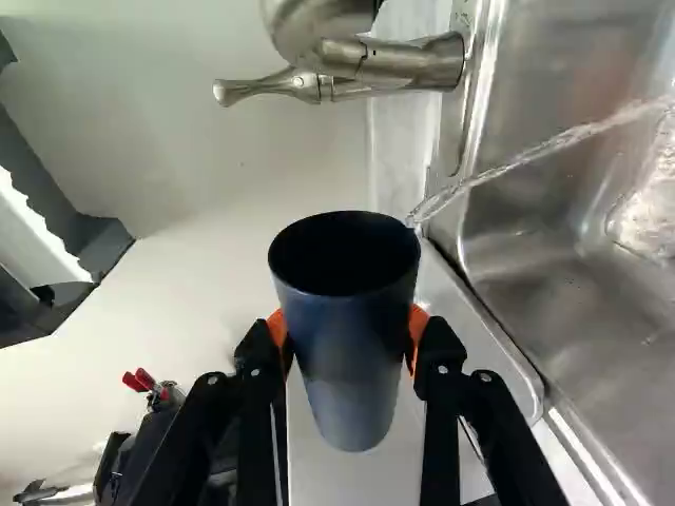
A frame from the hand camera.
**Which is further off, the spot at <405, 127> or the spot at <574, 325>?**
The spot at <405, 127>

**How far does the spot at <544, 170> lie from the point of view of this shot? Round it. Spell it out.**
Thirty-two centimetres

**Can you tell me whether the spot at <95, 250> or the spot at <210, 18> is closer to the camera?**
The spot at <210, 18>

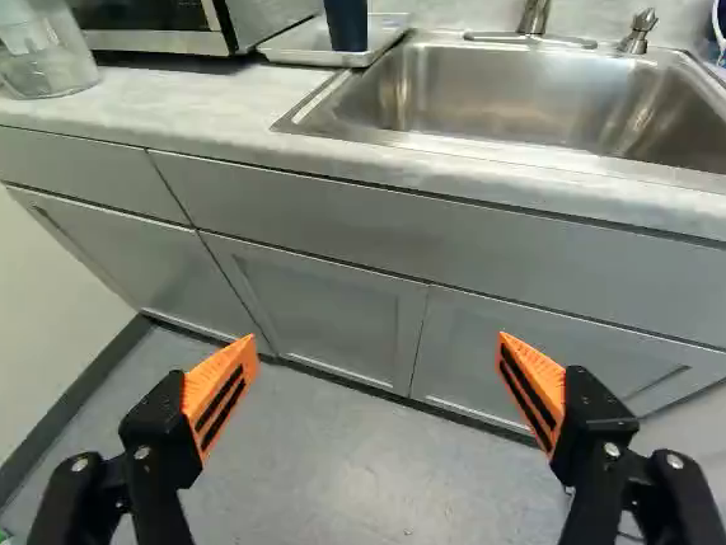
**Which is further off, the spot at <702, 527> or the spot at <55, 222>?**
The spot at <55, 222>

**How far does the dark blue cup at <342, 4> lie from the point of view of this shot? Round it. Spell it out.**
Fifty-three centimetres

**Can you tell me whether the spot at <140, 38> or the spot at <705, 337> is closer to the camera?**
The spot at <705, 337>

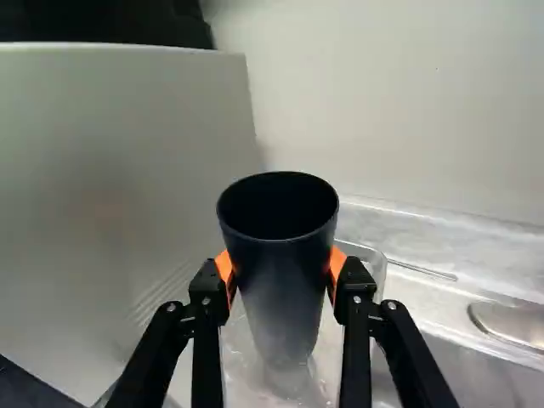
**Which is further off, the tray at <381, 274> or the spot at <68, 221>?**
The tray at <381, 274>

**How far does the spot at <465, 297> lie from the point of view of this shot? Round it. Spell it out.**
Thirty centimetres

**Can you tell me whether the spot at <239, 104> or the spot at <258, 49> is closer to the camera?**
The spot at <239, 104>

